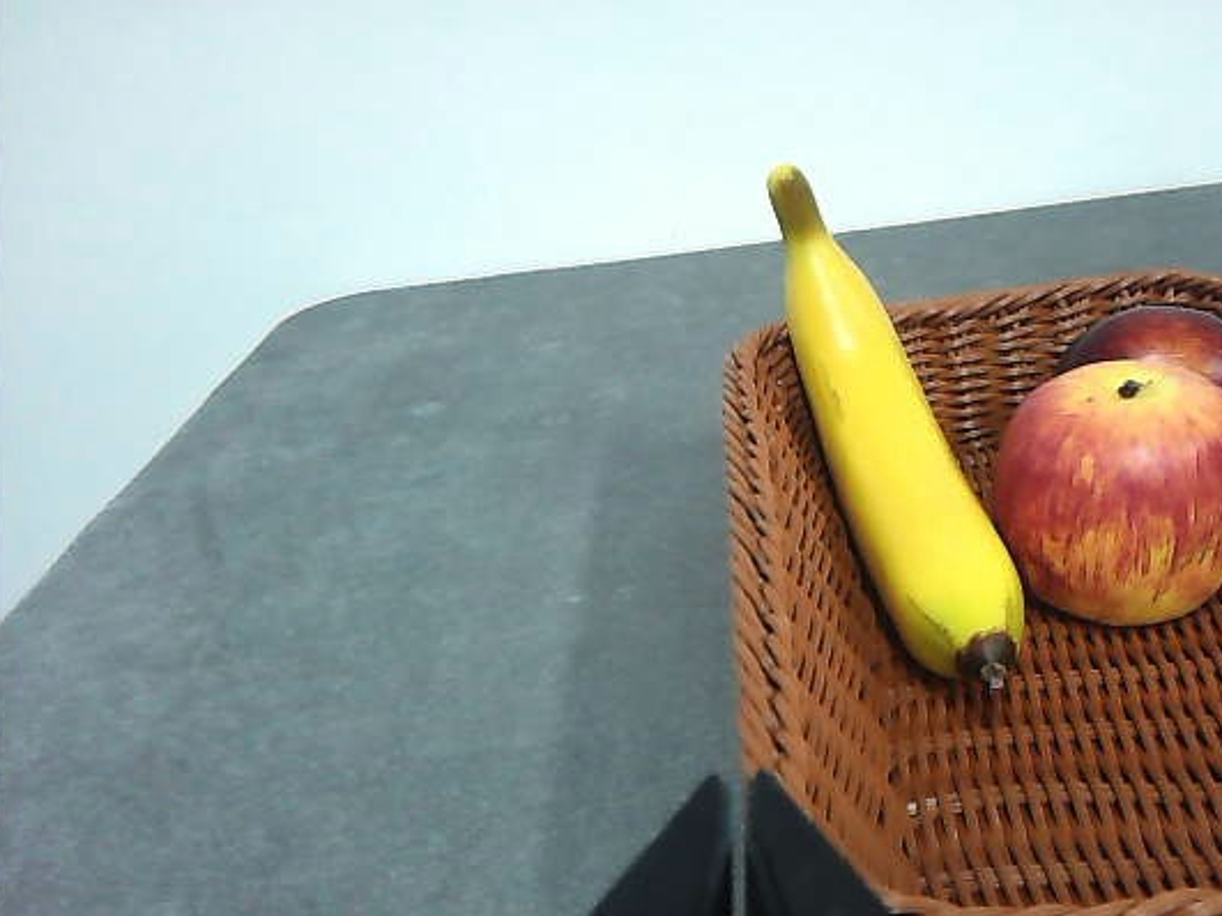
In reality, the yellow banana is 3.8cm wide.
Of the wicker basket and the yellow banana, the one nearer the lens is the wicker basket.
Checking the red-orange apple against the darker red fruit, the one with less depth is the red-orange apple.
